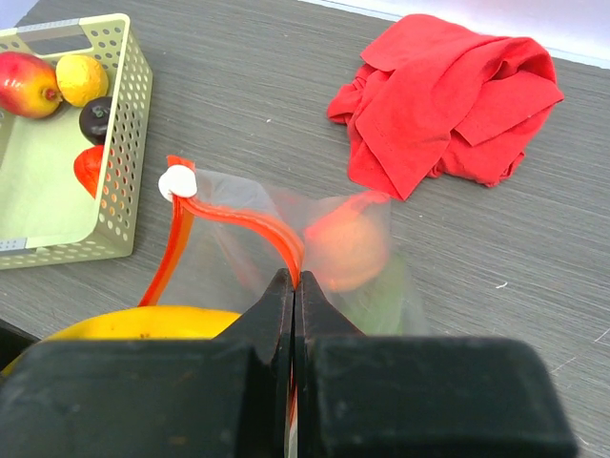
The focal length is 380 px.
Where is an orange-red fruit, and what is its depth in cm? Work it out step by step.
Position in the image: (30, 94)
Opposite edges: (30, 54), (30, 117)
Size in pixels = 117 - 54 = 63 px
Physical size ≈ 7.5 cm
Distance = focal length · physical size / size in pixels = 380 · 7.5 / 63 = 45.2 cm
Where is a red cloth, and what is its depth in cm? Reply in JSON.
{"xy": [450, 99], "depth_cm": 34.3}
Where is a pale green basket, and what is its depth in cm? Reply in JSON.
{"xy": [53, 223], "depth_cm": 43.3}
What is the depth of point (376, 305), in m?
0.353
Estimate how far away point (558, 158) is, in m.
0.402
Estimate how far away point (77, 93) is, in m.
0.464
